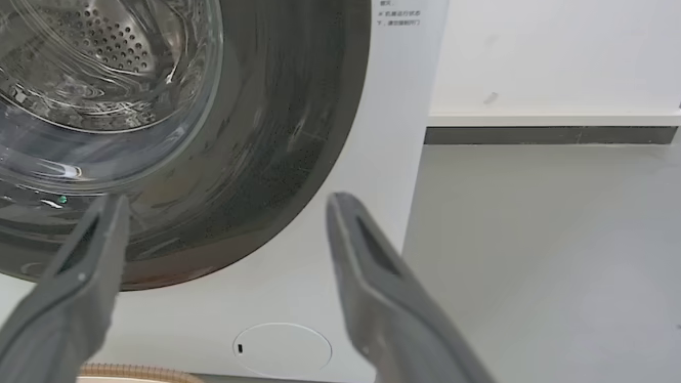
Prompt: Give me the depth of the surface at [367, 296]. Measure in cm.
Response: about 8.8 cm

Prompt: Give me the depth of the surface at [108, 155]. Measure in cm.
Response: about 43.5 cm

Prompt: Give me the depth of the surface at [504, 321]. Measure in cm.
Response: about 79.6 cm

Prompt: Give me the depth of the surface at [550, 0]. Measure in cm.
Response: about 97.1 cm

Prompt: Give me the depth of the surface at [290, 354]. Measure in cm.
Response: about 61.6 cm

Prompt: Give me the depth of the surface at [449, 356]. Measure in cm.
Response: about 7.7 cm

